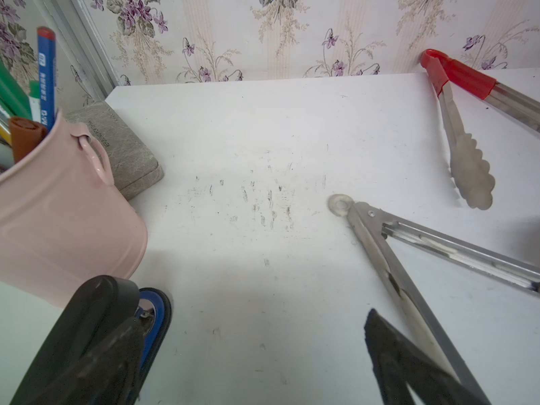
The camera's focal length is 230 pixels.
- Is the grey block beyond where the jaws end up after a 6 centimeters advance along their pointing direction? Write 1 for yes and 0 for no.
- 1
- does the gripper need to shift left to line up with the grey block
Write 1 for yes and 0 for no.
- 1
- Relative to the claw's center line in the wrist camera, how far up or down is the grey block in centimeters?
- Up by 0.9 centimeters
